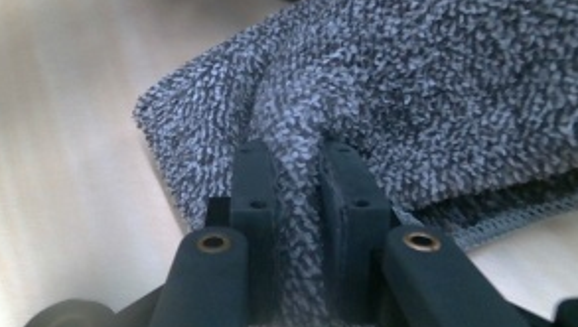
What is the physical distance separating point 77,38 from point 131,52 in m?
0.033

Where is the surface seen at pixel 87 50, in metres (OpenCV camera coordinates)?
(-0.088, -0.050, 0.179)

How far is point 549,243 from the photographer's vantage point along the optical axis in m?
0.106

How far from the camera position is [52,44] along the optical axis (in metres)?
0.185

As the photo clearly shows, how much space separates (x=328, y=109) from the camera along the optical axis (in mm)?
100

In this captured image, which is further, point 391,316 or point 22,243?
point 22,243

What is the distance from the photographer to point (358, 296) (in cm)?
7.8

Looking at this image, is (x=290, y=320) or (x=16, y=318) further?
(x=16, y=318)

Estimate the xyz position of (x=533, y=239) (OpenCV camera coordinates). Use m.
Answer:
(0.054, 0.017, 0.099)

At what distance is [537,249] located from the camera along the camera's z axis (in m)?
0.105

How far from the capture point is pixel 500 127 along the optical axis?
0.296 ft

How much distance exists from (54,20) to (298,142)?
162 mm

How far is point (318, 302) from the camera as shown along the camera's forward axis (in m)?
0.084

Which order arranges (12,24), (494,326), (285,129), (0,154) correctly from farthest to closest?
(12,24) → (0,154) → (285,129) → (494,326)

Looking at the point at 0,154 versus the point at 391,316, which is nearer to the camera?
the point at 391,316

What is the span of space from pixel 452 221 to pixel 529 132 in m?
0.024

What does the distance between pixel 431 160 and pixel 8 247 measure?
13.6cm

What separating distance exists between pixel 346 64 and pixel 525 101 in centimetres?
3.8

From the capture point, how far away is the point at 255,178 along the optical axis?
0.084 meters

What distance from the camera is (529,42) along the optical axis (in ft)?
0.285

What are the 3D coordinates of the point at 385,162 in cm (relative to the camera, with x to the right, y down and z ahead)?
(2.1, 0.0, 9.8)

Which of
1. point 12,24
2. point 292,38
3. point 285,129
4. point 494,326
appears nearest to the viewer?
point 494,326
